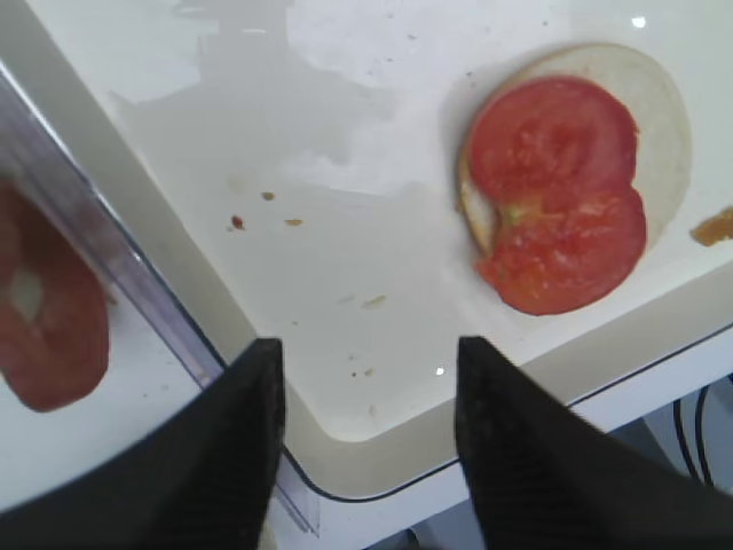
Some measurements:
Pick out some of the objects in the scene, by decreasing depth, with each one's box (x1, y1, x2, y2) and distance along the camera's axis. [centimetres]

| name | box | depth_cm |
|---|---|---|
| round bread slice | [458, 44, 692, 254] | 21.5 |
| red tomato slice | [478, 188, 646, 315] | 20.7 |
| white tray | [29, 0, 733, 497] | 20.0 |
| red tomato slice | [470, 77, 638, 202] | 18.8 |
| red tomato slice | [0, 181, 109, 411] | 16.1 |

